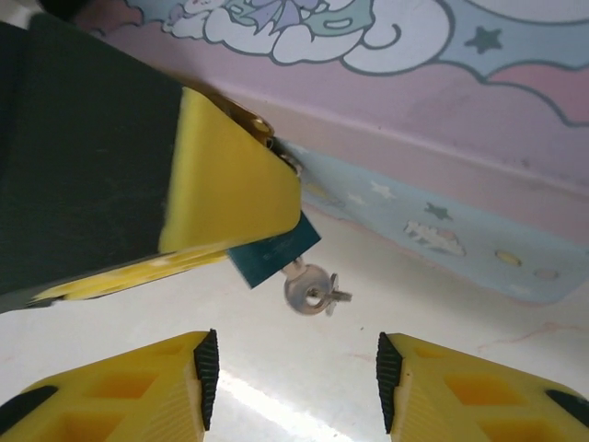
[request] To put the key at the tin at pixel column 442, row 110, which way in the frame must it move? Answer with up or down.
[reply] Up
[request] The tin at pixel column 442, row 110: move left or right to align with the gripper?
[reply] Left
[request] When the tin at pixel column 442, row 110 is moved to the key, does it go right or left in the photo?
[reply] Left
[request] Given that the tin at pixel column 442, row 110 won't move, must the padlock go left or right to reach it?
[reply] Right
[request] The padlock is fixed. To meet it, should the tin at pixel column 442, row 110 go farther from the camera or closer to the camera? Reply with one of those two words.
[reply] Farther
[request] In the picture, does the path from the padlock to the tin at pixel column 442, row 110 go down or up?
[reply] Up
